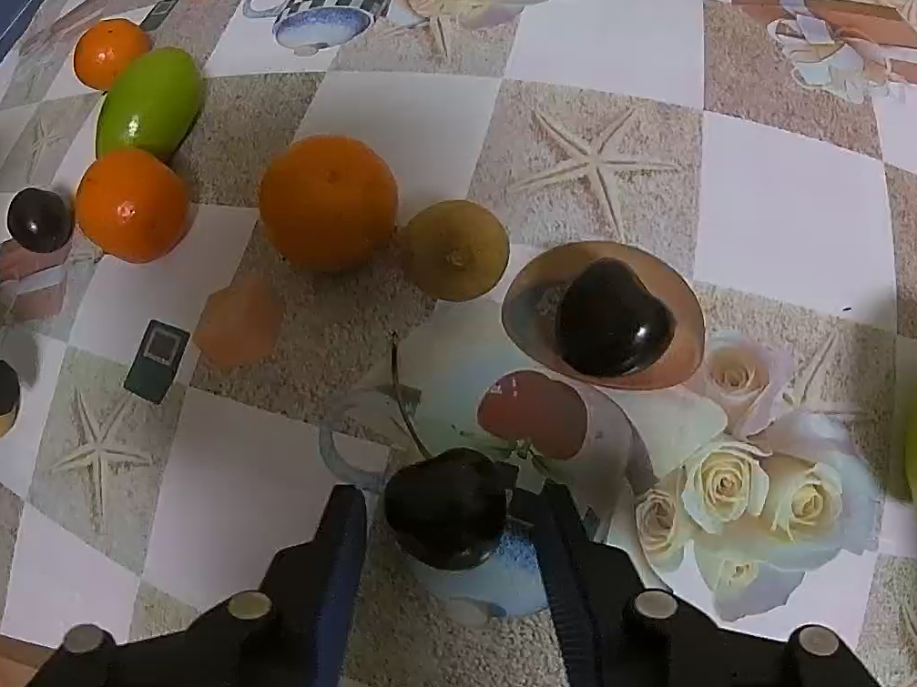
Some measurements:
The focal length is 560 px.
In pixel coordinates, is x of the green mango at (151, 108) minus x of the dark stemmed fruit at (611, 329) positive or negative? negative
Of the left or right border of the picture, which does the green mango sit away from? right
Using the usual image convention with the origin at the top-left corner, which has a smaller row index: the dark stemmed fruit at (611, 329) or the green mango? the green mango
